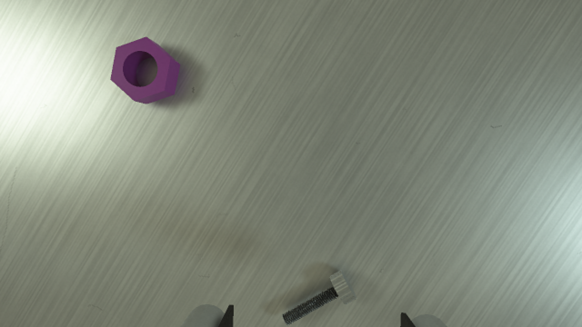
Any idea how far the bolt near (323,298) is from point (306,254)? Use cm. Around 2.1cm, point to point.
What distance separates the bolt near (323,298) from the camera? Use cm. Depth: 18.4cm.
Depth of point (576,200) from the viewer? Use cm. 18.5cm, roughly.
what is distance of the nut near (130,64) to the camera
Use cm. 18.7cm, roughly.
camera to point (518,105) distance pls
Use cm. Close to 18.5cm.
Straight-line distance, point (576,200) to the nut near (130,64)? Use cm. That's roughly 21.7cm.
